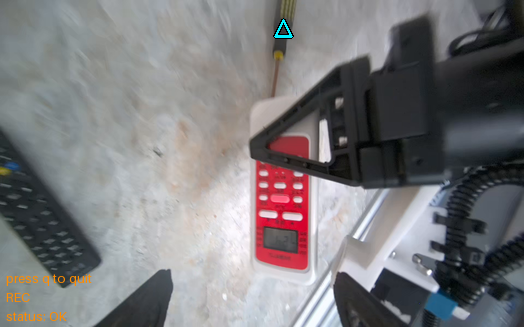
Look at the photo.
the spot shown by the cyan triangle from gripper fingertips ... 28.9 cm
